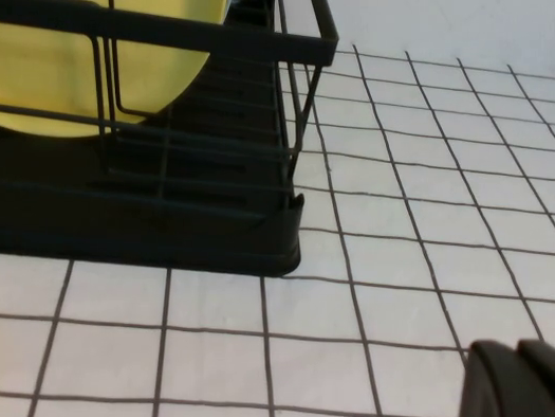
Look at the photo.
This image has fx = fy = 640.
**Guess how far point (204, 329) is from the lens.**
0.332 m

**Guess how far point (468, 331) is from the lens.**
0.372 m

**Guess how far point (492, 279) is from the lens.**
0.410 m

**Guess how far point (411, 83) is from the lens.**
0.599 m

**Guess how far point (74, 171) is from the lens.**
0.381 m

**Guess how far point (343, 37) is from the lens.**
0.639 m

